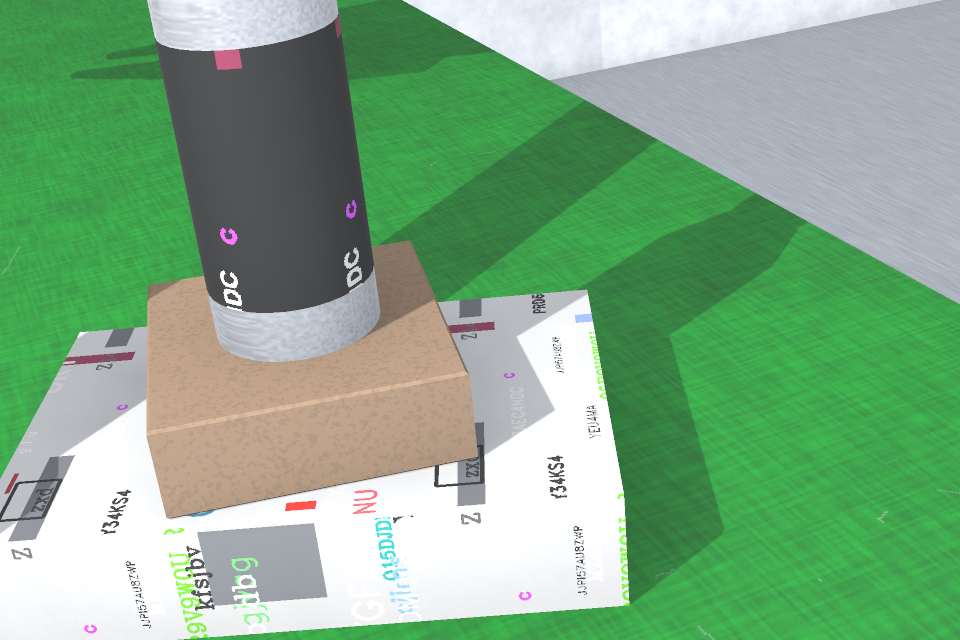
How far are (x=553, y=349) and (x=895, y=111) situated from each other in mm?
2643

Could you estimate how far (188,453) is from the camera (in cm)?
33.6

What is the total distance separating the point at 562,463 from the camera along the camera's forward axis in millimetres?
351

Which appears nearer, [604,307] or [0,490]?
[0,490]

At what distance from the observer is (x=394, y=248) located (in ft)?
1.365

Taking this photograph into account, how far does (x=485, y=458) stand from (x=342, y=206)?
3.04 inches

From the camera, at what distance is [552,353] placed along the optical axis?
15.88 inches

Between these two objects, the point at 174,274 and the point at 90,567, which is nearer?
the point at 90,567

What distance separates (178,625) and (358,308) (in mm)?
97

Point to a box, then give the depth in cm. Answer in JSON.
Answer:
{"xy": [304, 406], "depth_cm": 33.8}

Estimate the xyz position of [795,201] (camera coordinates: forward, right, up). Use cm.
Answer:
(248.6, 59.1, 22.2)

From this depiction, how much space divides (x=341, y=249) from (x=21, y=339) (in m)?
0.227

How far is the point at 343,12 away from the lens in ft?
3.052

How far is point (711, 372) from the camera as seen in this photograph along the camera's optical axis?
45.4 centimetres

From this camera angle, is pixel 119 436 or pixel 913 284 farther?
pixel 913 284

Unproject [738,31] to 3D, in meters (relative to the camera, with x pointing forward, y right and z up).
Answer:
(3.391, 0.661, 0.738)

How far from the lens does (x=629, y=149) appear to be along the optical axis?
2.123ft

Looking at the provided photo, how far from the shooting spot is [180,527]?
341 millimetres
